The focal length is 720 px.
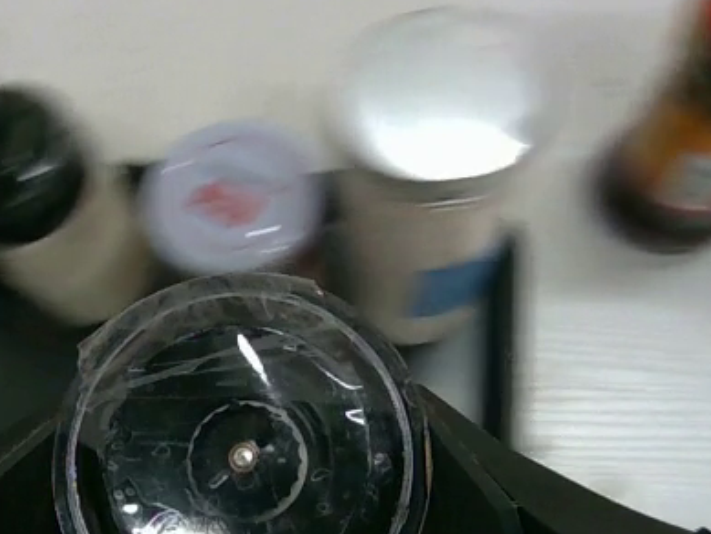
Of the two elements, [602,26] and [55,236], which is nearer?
[55,236]

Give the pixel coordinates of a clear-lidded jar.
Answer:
[240, 416]

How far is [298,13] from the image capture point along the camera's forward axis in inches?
15.97

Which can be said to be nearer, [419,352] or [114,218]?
[114,218]

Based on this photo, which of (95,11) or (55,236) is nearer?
(55,236)

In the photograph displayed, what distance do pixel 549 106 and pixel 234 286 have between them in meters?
0.296

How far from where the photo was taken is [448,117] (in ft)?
0.662

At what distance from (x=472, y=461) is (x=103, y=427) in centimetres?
5.7

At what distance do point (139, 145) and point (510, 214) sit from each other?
192 millimetres

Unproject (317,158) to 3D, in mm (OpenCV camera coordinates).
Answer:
(-20, -55, 370)

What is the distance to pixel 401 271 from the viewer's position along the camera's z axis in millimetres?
252

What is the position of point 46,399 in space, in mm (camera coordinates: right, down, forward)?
(-145, 62, 321)

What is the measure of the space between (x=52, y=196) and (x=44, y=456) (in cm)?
16.2

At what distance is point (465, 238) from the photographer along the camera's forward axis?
23.3 cm

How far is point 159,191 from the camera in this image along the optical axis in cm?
25.6

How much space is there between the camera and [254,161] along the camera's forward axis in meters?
0.260

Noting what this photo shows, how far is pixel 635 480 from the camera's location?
30.9cm

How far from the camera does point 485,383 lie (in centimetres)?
31.9
